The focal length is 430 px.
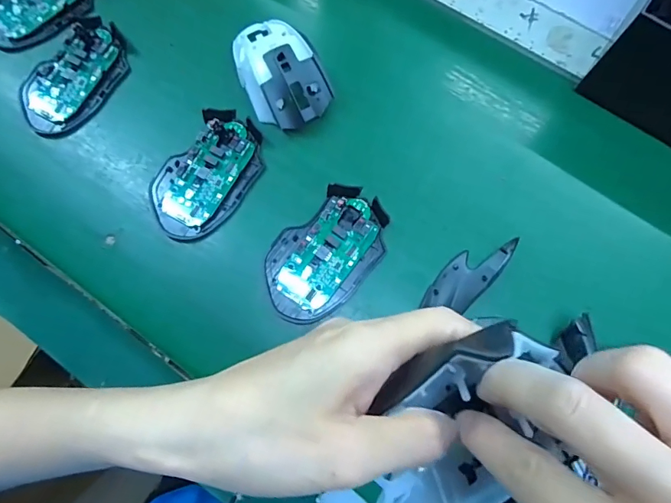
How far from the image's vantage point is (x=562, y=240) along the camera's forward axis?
1.129 feet

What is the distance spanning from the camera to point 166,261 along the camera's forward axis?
0.351 metres

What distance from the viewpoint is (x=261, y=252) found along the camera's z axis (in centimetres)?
34.7

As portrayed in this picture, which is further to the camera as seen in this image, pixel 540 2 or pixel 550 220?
pixel 540 2

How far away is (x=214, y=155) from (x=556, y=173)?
285 millimetres

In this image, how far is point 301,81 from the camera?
0.358 m

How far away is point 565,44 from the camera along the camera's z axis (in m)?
0.396

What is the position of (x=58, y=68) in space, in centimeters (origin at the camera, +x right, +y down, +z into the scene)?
(-24.9, -16.4, 38.2)

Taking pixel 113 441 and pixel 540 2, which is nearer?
pixel 113 441

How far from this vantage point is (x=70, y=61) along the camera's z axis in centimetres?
38.2

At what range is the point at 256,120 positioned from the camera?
37.4 centimetres

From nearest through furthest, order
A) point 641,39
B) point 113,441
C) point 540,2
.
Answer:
1. point 113,441
2. point 641,39
3. point 540,2

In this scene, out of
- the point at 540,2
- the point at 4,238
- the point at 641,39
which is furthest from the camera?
the point at 540,2

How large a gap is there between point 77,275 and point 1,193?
106mm

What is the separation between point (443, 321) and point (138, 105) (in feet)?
1.123

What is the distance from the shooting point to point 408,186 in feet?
1.198

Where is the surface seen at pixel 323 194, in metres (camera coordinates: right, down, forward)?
(-0.010, -0.048, 0.362)

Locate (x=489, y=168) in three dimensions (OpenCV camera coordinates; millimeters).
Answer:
(129, -69, 361)

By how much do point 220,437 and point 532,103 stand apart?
0.377 m

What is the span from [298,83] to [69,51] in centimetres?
21.5

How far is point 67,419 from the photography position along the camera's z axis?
0.563 ft

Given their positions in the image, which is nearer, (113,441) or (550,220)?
(113,441)

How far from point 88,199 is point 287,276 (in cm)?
19.0
